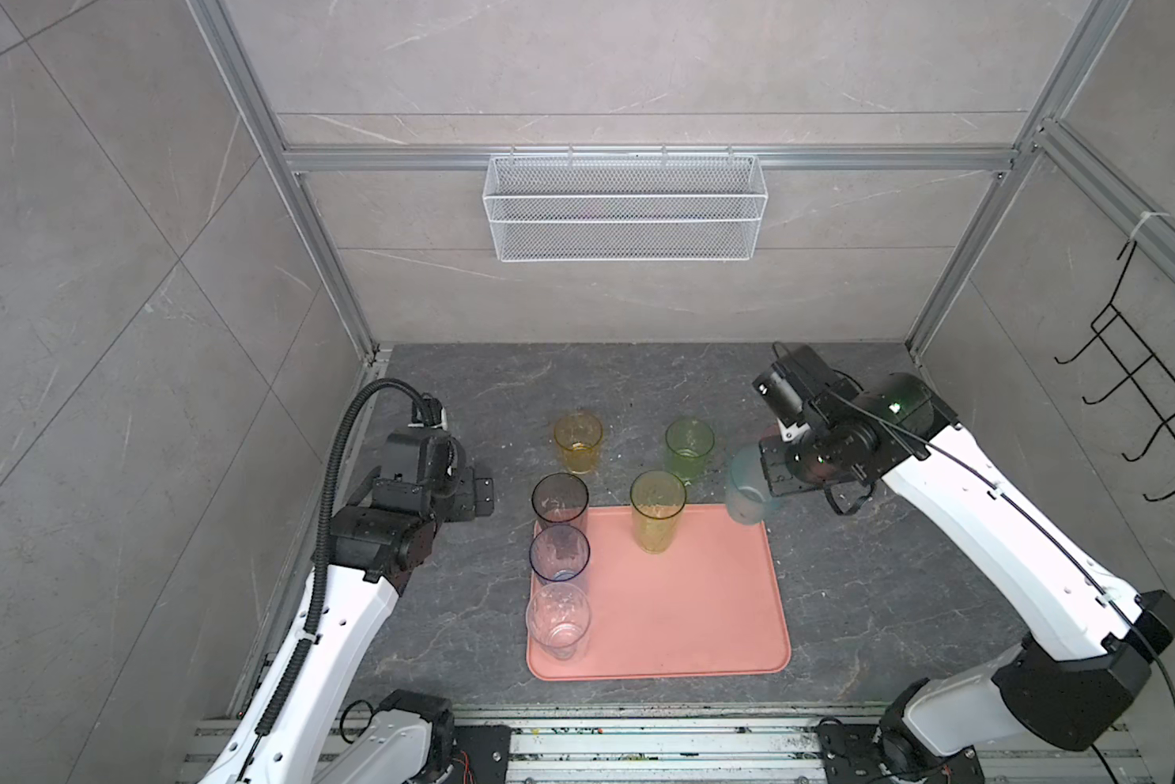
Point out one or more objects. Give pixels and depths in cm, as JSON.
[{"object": "green short glass", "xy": [687, 448], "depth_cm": 104.4}, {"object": "dark grey tall glass", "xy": [564, 497], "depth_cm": 81.2}, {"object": "yellow short glass", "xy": [580, 452], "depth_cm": 97.2}, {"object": "white wire mesh basket", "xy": [531, 218], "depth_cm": 90.3}]
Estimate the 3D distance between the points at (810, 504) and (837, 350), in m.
0.391
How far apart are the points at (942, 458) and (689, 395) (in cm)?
71.2
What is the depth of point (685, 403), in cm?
113.9
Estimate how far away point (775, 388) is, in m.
0.561
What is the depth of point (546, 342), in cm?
125.0
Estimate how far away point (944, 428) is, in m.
0.469
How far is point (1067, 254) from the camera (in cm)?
87.6
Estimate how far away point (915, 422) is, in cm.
47.1
